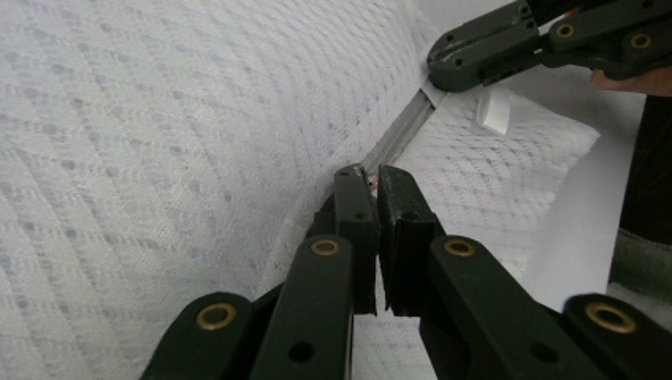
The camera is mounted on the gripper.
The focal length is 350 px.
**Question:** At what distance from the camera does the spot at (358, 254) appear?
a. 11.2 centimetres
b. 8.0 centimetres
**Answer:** b.

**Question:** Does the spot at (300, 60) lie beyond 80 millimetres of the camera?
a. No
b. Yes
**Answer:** b.

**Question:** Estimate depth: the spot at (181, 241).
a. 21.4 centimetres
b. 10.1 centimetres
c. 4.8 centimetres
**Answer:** b.

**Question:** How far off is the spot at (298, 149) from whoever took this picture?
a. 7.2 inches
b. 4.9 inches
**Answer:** b.

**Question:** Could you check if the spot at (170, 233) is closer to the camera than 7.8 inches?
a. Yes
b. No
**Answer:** a.

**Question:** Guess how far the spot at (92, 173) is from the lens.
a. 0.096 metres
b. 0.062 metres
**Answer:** a.

